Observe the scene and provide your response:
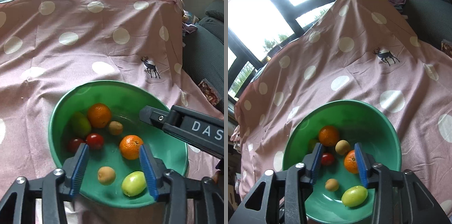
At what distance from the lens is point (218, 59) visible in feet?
1.574

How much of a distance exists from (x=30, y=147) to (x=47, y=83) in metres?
0.138

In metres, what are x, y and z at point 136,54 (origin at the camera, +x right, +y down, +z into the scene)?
(0.092, -0.217, 0.465)

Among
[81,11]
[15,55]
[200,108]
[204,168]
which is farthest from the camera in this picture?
[200,108]

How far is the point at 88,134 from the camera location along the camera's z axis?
0.722ft

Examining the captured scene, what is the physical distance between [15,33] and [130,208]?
540 mm

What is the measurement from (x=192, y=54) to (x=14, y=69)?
748 millimetres

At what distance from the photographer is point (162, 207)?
180 millimetres

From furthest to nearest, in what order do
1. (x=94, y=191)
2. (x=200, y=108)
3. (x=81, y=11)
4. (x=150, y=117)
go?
(x=200, y=108), (x=81, y=11), (x=94, y=191), (x=150, y=117)

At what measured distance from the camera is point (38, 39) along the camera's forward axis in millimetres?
340

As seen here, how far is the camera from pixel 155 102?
0.791 feet

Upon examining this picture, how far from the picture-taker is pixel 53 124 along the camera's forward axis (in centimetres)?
15.1

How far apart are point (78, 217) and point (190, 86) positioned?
613mm

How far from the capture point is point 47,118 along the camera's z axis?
0.661 ft

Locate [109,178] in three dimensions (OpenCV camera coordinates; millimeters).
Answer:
(-4, 88, 162)

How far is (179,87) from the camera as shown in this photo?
0.502 meters

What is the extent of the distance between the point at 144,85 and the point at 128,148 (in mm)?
239

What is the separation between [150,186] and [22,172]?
191 mm

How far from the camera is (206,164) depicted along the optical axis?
11.07 inches

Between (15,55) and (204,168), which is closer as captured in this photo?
(204,168)

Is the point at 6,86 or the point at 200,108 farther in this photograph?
the point at 200,108

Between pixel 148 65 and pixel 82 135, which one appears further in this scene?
pixel 148 65

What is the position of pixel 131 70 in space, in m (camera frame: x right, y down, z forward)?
(0.065, -0.143, 0.434)
